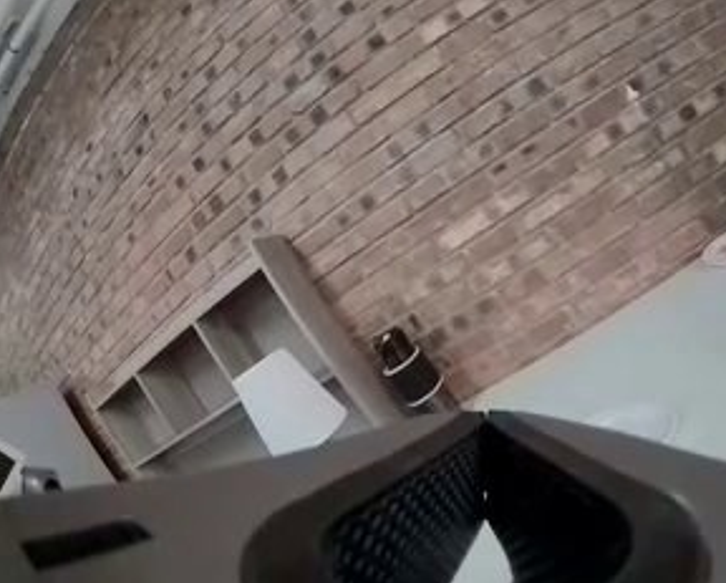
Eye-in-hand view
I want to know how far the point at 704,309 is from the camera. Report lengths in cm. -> 48.2 centimeters
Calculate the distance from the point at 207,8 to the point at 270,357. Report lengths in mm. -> 918 millimeters
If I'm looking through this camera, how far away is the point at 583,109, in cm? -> 63.5 centimeters
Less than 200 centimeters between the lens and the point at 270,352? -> Yes
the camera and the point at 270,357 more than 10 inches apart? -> Yes
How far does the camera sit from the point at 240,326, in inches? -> 40.8 inches
